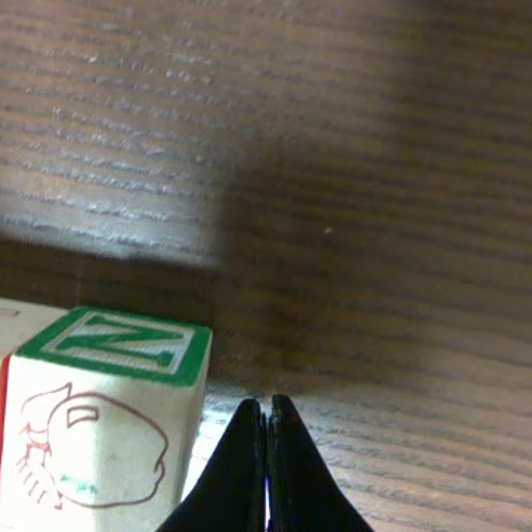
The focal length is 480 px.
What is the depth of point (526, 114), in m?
0.093
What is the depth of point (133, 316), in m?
0.101
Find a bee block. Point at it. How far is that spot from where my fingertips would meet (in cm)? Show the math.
Where the fingertips would meet: at (256, 440), depth ~ 9.5 cm
Bee block: at (108, 371), depth ~ 7.6 cm
Forward = object depth - fingertip depth = 7.6 - 9.5 = -1.9 cm
Right of the fingertips ~ -2.3 cm
Down from the fingertips ~ -1.8 cm
Total distance = sqrt(forward**2 + right**2 + down**2) = sqrt((-1.9)**2 + (-2.3)**2 + (-1.8)**2) = 3.5 cm
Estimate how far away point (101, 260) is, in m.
0.101
